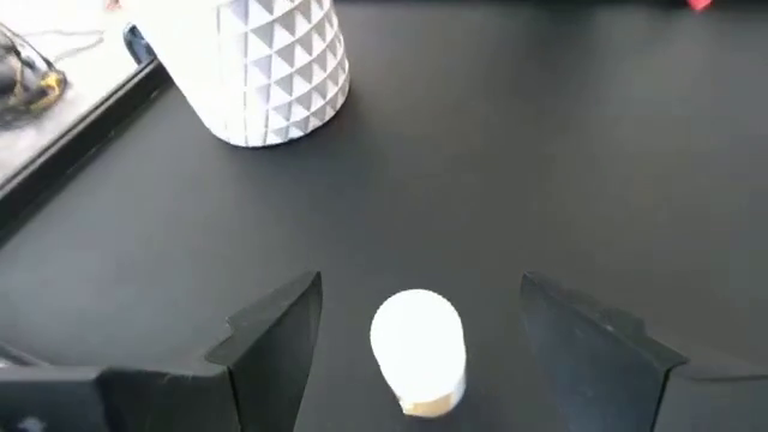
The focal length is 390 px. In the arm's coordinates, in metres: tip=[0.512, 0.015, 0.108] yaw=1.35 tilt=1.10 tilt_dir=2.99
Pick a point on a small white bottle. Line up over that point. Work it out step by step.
Small white bottle: at (417, 348)
Spot straight below the gripper: (427, 332)
Offset right in the image ~ -0.004 m
Offset up in the image ~ -0.004 m
Image right, in the arm's axes = (cos(yaw), sin(yaw)) = (cos(1.35), sin(1.35)) = (0.219, 0.976)
Image up, in the arm's axes = (-sin(yaw), cos(yaw)) = (-0.976, 0.219)
Move = offset right * image right + offset up * image up = -0.004 * (0.219, 0.976) + (-0.004) * (-0.976, 0.219) = (0.003, -0.005) m
Goal = tip + move = (0.512, 0.015) + (0.003, -0.005) = (0.515, 0.010) m
Length of the move = sqrt(0.003**2 + (-0.005)**2) = 0.006 m
Already lined up (within 0.02 m)? 0.006 < 0.02, so yes
